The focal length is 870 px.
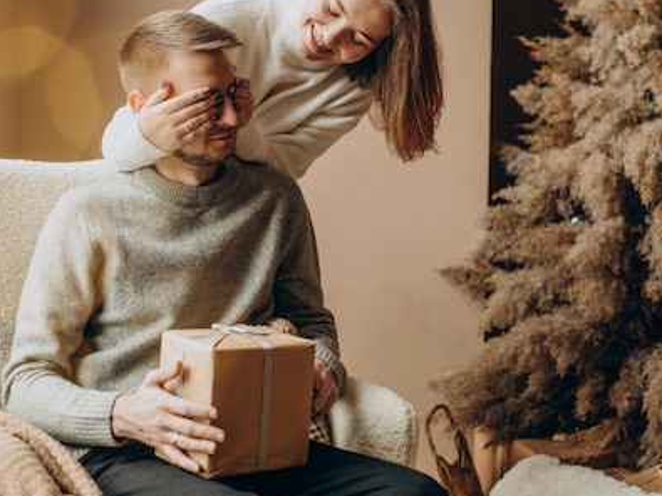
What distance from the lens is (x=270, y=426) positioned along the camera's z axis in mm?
1147

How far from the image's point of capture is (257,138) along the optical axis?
1492mm

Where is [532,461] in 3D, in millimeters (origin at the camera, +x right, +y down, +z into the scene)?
(407, 432, 1755)

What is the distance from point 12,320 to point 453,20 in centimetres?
139

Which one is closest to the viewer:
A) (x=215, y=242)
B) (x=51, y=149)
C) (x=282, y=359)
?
(x=282, y=359)

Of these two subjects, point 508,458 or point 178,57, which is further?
point 508,458

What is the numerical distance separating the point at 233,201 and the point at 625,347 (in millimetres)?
1014

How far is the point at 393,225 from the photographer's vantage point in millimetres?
2359

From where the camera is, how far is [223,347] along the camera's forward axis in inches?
42.4

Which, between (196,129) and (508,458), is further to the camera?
(508,458)

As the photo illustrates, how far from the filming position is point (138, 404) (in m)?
1.14

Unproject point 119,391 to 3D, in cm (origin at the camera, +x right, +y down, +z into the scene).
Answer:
(-30, 21, 128)

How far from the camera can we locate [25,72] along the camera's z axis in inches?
85.1

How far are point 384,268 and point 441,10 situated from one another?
0.70m

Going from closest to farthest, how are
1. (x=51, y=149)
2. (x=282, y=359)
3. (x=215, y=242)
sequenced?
(x=282, y=359)
(x=215, y=242)
(x=51, y=149)

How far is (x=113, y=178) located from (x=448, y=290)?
4.05 ft

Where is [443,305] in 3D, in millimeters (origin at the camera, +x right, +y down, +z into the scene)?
(310, 159, 2398)

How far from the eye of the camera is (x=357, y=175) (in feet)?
7.67

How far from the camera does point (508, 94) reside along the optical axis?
2.31 metres

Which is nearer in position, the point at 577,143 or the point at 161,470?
the point at 161,470

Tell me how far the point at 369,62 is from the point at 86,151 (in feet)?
3.29

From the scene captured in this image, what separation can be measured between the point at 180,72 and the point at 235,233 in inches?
10.6

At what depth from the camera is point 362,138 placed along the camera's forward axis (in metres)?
2.33
